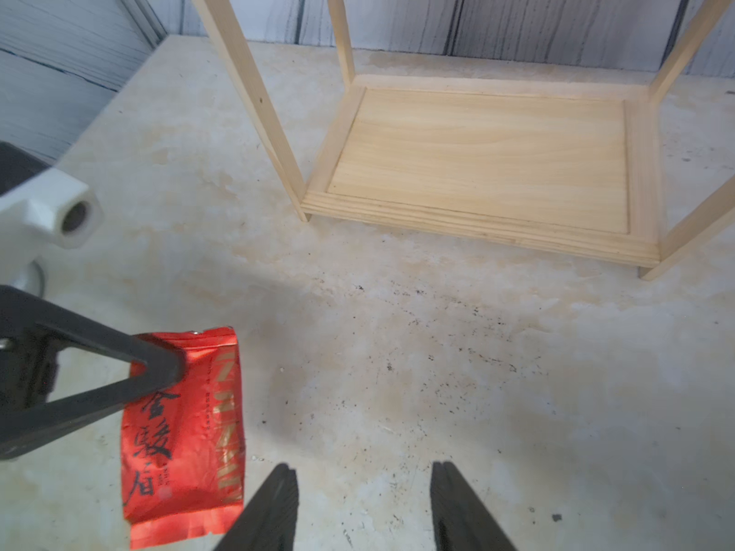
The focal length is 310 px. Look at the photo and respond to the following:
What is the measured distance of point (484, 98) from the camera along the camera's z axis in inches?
12.82

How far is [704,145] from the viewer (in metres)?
0.28

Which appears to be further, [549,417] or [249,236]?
[249,236]

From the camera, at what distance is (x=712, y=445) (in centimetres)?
19.0

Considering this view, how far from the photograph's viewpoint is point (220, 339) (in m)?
0.17

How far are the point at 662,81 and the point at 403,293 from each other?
0.28 meters

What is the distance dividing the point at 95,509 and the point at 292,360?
182 mm

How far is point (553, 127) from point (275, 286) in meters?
0.29

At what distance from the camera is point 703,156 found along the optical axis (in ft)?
0.91

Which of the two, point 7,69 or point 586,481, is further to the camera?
point 7,69

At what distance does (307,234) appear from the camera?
1.015 ft

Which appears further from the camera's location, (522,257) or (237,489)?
(522,257)

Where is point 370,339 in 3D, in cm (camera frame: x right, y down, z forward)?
(0.3, 5.0, 25.2)

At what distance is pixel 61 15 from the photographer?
17.71 inches

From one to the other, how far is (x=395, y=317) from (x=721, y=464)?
222 millimetres

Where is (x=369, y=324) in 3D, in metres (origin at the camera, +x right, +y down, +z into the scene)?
(0.002, 0.040, 0.258)

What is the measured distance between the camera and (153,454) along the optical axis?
13.7cm

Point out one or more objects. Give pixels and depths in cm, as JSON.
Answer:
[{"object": "red tea bag", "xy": [184, 429], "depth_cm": 14.3}]
